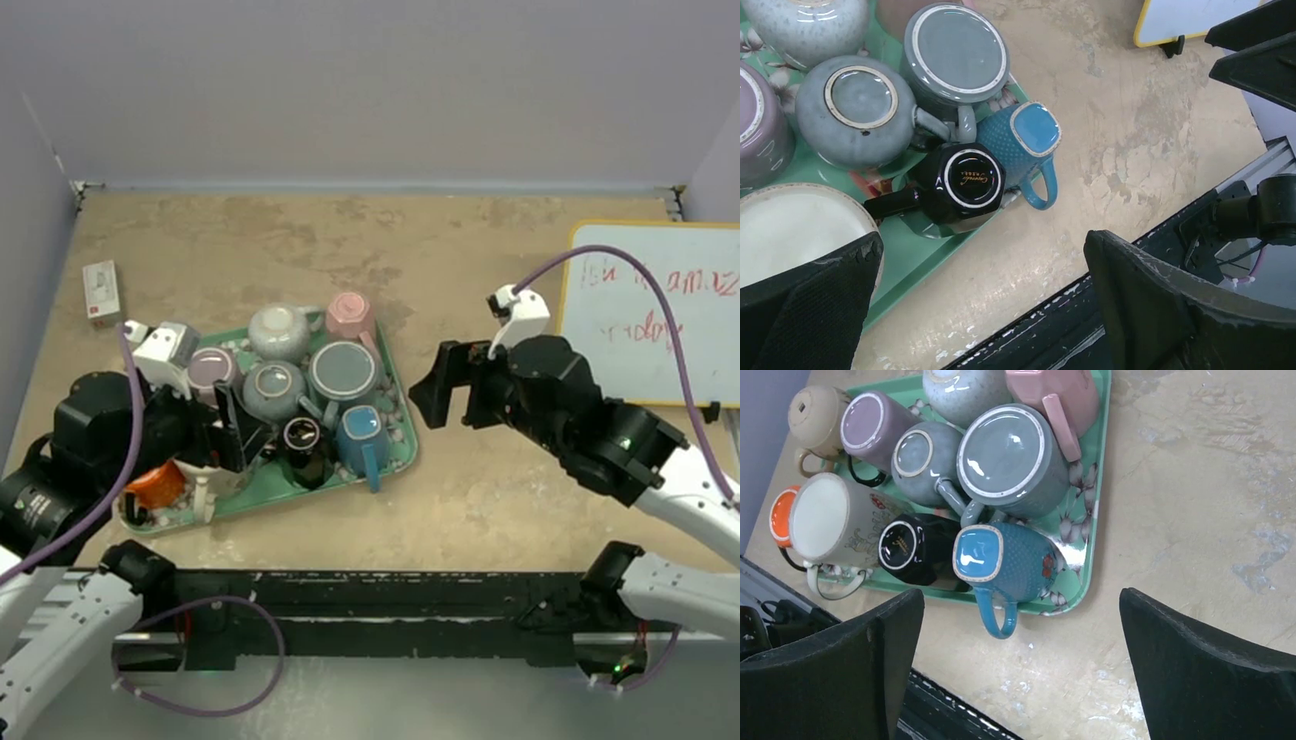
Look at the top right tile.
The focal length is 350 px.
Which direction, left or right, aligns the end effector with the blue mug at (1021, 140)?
right

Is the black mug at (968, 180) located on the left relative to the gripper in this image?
yes

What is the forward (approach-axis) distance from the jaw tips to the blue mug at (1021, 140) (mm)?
150

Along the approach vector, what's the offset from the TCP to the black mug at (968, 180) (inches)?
3.9

